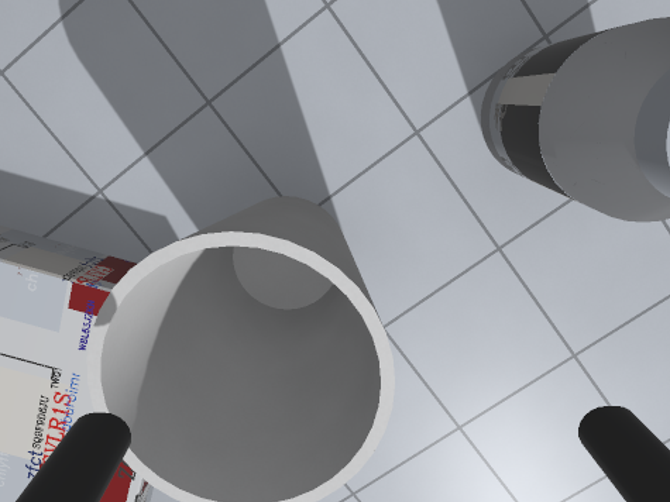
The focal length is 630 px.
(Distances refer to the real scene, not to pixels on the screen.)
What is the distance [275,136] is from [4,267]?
0.105 metres

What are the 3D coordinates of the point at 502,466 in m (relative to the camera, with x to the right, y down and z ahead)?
(0.070, 0.090, 0.264)

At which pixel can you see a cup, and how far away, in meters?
(246, 363), 0.201 meters

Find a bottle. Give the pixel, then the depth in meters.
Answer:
(639, 120), 0.124 meters

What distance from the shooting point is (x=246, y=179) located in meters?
0.237

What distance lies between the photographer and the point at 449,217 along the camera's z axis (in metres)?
0.239

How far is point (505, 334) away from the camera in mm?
250

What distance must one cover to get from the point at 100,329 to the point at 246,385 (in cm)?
6.6

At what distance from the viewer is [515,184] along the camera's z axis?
236mm

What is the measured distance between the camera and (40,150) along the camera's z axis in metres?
0.236

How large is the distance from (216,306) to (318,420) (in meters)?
0.065

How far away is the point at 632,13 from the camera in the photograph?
0.221m

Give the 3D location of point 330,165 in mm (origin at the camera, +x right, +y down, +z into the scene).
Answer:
(-2, -32, 235)

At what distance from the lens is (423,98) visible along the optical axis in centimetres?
22.9

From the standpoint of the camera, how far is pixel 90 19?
0.225 meters

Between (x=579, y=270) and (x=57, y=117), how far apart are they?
0.672 ft
